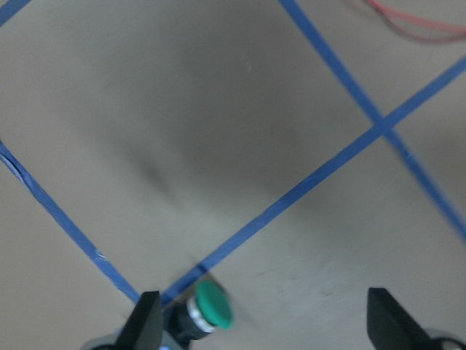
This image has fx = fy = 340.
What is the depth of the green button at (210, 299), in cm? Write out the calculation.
Physical span: about 3.8 cm
Edge pixels: (202, 282), (225, 328)
Apparent span = sqrt((225 - 202)^2 + (328 - 282)^2) = 51 px
Depth = focal length * physical span / apparent span = 340 * 3.8 / 51 = 25.3 cm
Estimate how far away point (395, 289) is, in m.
0.252
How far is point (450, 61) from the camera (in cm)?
23.1
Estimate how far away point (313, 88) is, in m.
0.234
